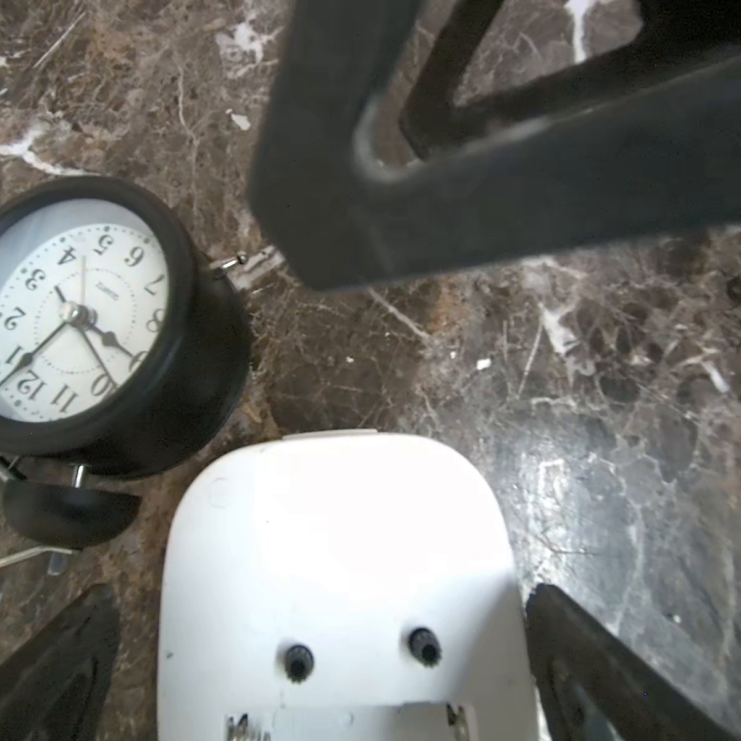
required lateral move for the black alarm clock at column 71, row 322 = left
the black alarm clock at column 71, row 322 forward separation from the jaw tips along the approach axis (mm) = 56
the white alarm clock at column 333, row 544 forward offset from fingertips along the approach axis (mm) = 10
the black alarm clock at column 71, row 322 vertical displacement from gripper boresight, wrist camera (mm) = up by 43
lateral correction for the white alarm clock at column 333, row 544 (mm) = right by 2
